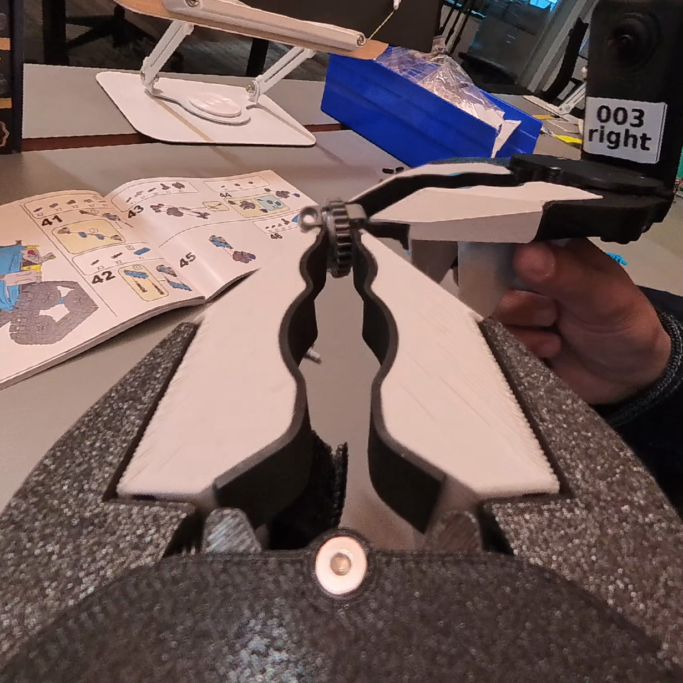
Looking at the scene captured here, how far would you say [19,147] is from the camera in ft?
1.090

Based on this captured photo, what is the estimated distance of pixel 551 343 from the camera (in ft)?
0.750

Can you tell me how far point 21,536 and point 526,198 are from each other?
163 millimetres

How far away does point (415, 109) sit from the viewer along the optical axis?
551 millimetres

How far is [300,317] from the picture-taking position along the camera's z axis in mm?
99

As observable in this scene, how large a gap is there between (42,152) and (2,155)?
27 mm

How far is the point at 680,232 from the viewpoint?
862mm

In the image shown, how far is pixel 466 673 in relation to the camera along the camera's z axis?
49 millimetres

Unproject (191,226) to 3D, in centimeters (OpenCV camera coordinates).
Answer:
(-11.1, -8.7, 32.5)

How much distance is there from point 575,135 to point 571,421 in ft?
4.915

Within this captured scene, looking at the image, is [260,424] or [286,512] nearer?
[260,424]

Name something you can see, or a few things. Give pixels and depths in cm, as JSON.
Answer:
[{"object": "white stand", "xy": [207, 107], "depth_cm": 48.5}, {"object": "blue bin", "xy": [414, 112], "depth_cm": 55.4}, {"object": "small black gear", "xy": [338, 244], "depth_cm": 13.9}, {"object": "open instruction booklet", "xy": [5, 291], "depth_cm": 24.4}]

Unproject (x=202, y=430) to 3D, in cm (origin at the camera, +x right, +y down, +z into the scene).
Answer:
(-2.2, 1.3, 7.5)

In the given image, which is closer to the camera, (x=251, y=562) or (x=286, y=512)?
(x=251, y=562)

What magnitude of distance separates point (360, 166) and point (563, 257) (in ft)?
1.351

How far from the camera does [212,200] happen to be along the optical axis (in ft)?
1.194

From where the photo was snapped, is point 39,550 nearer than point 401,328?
Yes

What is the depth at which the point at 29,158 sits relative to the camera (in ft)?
1.096
